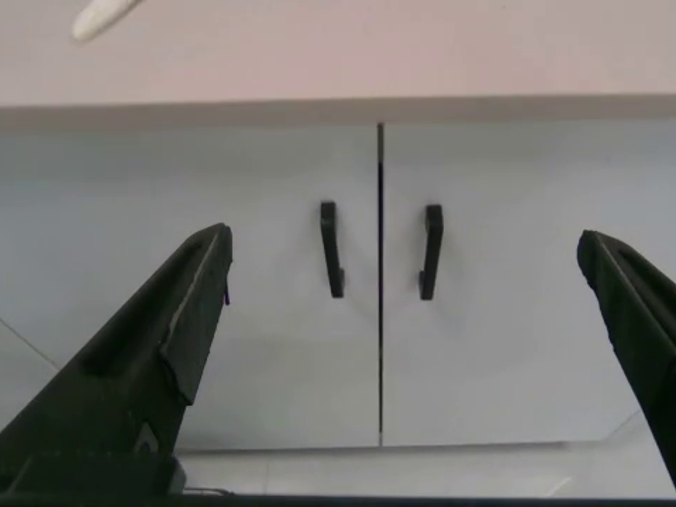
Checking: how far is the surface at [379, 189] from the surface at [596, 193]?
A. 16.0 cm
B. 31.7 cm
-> A
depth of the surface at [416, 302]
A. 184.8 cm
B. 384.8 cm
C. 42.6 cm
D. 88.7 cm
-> C
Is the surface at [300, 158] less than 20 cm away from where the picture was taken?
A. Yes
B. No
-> B
